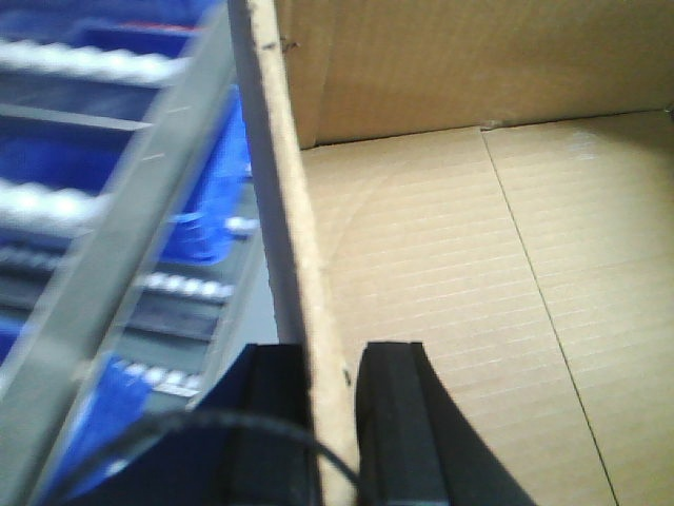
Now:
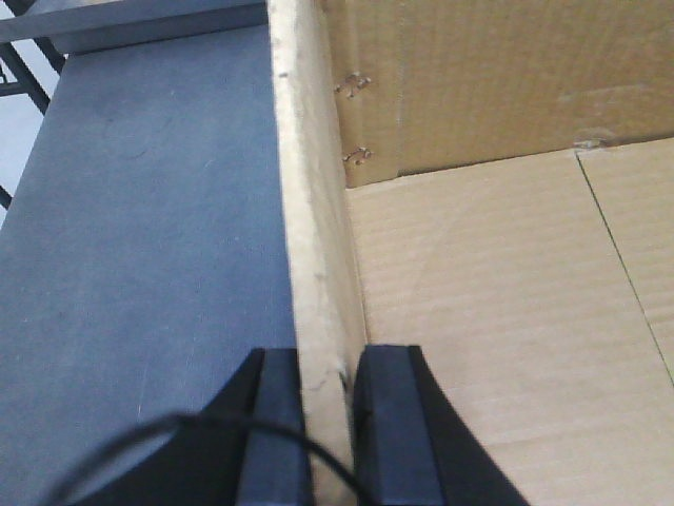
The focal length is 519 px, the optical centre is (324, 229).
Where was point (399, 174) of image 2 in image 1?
[317, 143]
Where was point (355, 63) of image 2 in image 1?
[286, 26]
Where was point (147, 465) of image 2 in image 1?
on the gripper
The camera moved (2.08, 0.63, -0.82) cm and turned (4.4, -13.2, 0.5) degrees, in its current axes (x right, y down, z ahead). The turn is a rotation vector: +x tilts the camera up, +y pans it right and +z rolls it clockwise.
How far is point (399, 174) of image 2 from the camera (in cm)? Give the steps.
In image 1: (317, 143)
Lens distortion: small
Corrected for the turn = (317, 143) rotated by (-4.4, 13.2, -0.5) degrees = (437, 182)
Shift in x = 437 - 399 = 38 px
Pixels from centre = 437 - 324 = 113 px
Depth = (focal length * move right - pixels from centre * move ahead) / shift = (519 * 2.08 - 113 * (-0.82)) / 38 = (1079.52 - (-92.66)) / 38 = 1172.18 / 38 = 30.8 cm
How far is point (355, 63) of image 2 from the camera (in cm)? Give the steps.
In image 1: (286, 26)
Lens distortion: small
Corrected for the turn = (286, 26) rotated by (-4.4, 13.2, -0.5) degrees = (404, 69)
Shift in x = 404 - 355 = 49 px
Pixels from centre = 404 - 324 = 80 px
Depth = (focal length * move right - pixels from centre * move ahead) / shift = (519 * 2.08 - 80 * (-0.82)) / 49 = (1079.52 - (-65.6)) / 49 = 1145.12 / 49 = 23.4 cm
